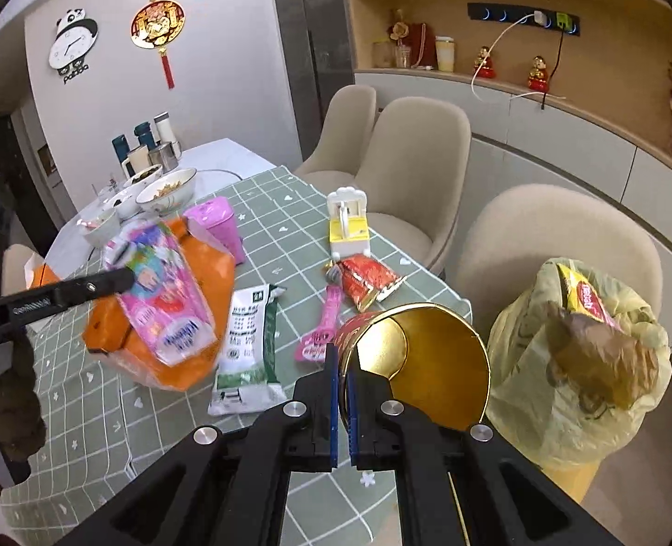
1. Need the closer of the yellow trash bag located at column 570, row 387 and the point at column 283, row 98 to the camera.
It looks like the yellow trash bag located at column 570, row 387 is nearer.
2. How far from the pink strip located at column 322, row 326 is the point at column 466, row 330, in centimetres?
About 19.9cm, straight-line.
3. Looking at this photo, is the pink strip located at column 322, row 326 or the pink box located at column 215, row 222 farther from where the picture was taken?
The more distant is the pink box.
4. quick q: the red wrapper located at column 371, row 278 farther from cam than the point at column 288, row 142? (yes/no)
No
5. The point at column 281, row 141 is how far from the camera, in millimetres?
2050mm, roughly.
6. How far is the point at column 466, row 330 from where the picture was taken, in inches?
It's roughly 4.8in from the lens.
